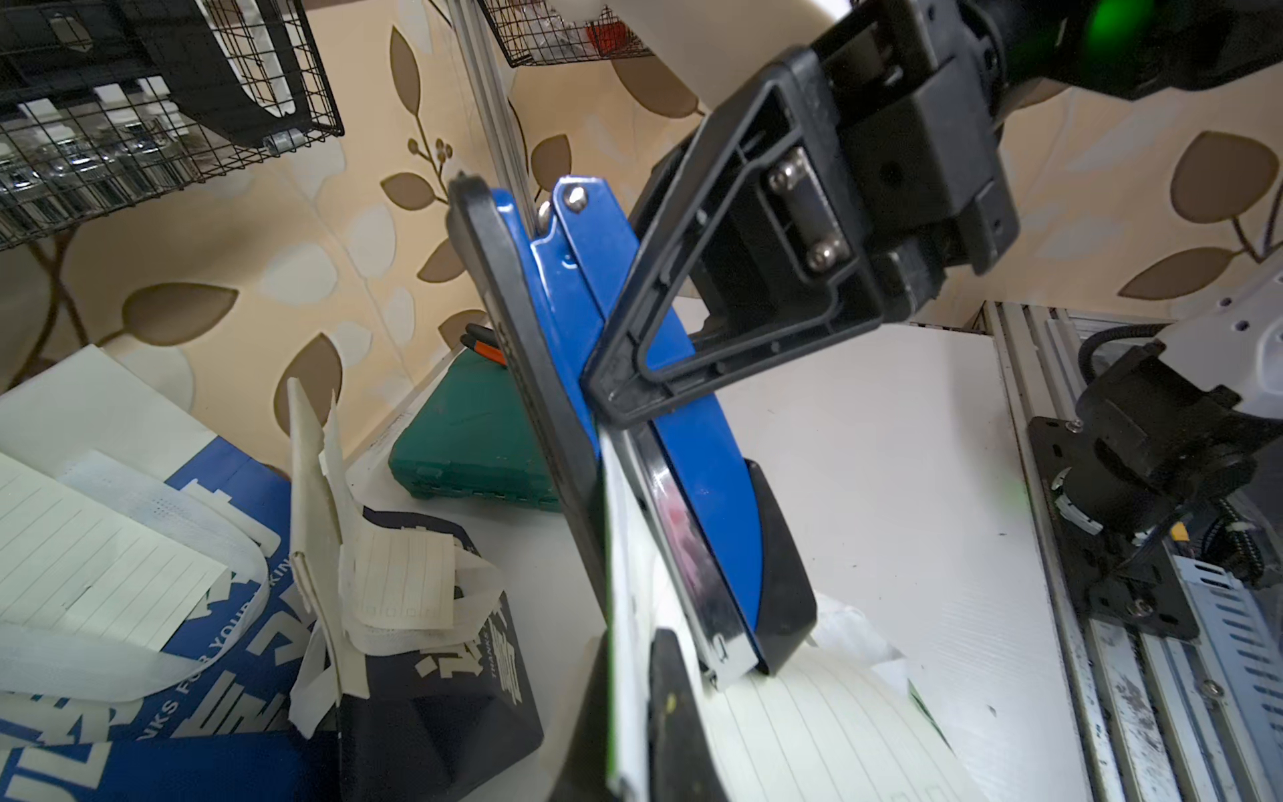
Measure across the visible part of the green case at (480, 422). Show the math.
True span ≈ 16.1 cm
Endpoints: (473, 496), (487, 359)
Span in the image = √((487 − 473)² + (496 − 359)²) = 138 px
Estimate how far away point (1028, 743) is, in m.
0.296
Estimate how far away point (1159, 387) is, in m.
0.312
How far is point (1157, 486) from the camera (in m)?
0.317
